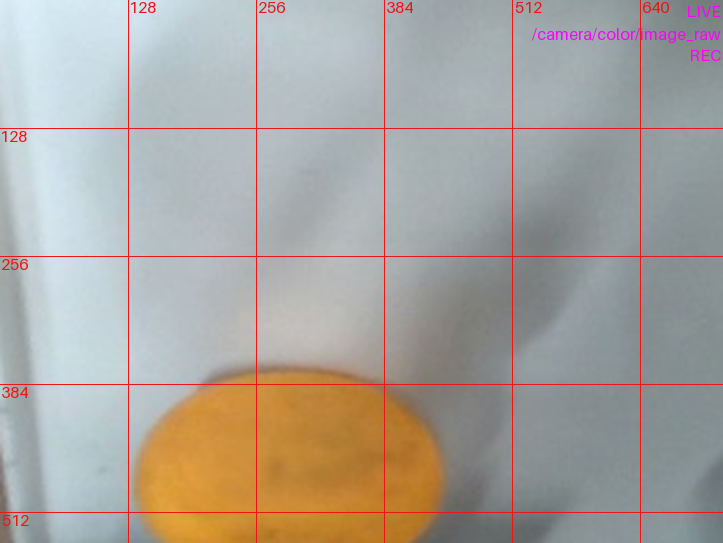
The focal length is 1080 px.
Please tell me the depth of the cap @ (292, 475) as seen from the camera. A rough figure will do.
Roughly 157 millimeters from the viewpoint.
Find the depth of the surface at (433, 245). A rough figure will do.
That's 159 millimeters.
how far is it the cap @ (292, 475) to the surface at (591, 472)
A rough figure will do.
That's roughly 51 millimeters.
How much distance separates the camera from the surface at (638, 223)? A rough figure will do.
Approximately 154 millimeters.
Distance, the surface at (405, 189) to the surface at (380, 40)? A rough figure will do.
Around 22 millimeters.
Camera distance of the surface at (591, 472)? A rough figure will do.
Looks like 175 millimeters.
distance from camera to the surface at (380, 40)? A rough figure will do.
Looks like 146 millimeters.
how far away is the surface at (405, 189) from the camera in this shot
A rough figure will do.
The depth is 155 millimeters.
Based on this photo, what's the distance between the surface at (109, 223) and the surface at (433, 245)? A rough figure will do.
Straight line: 49 millimeters.
